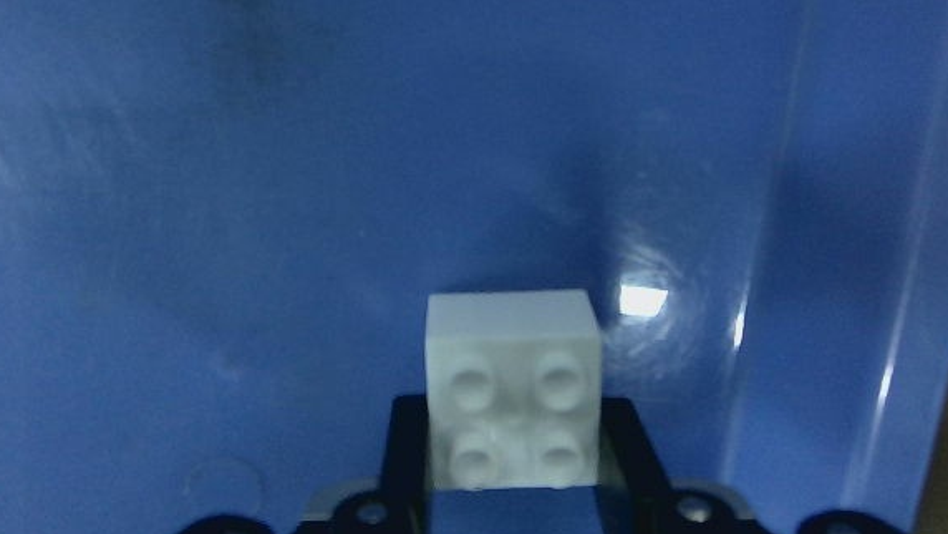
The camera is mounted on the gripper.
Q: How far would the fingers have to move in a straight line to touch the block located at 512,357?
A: roughly 0.031 m
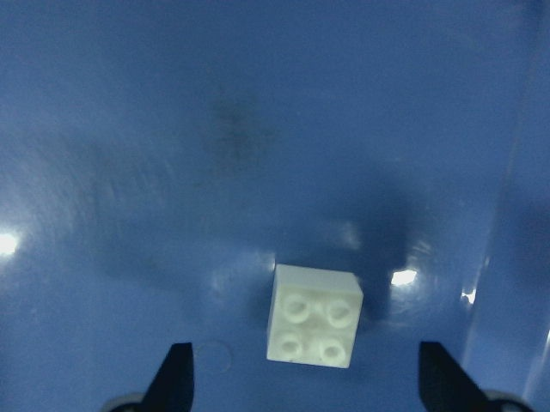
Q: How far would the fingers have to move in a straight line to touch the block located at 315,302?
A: roughly 0.019 m
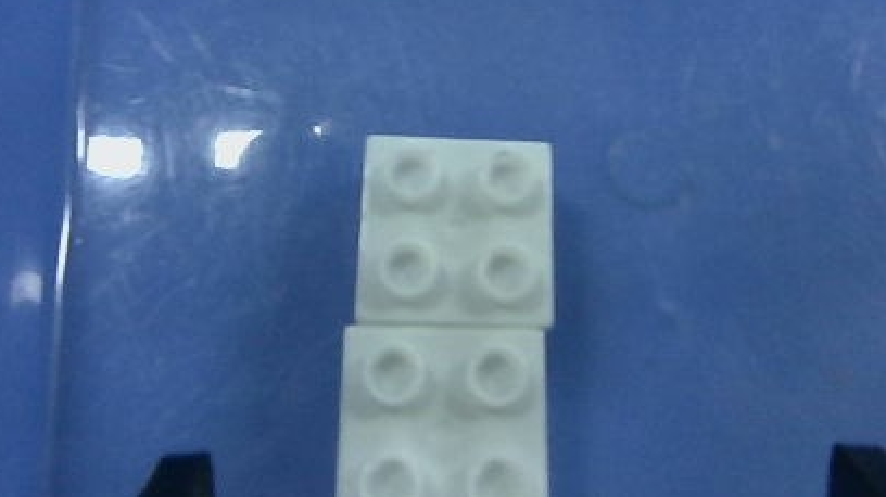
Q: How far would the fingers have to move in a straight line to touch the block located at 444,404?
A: roughly 0.019 m
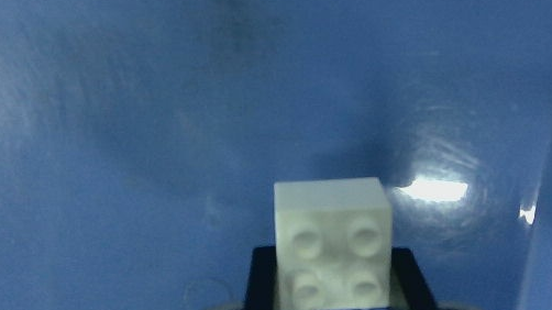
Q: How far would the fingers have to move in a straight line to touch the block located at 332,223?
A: roughly 0.026 m
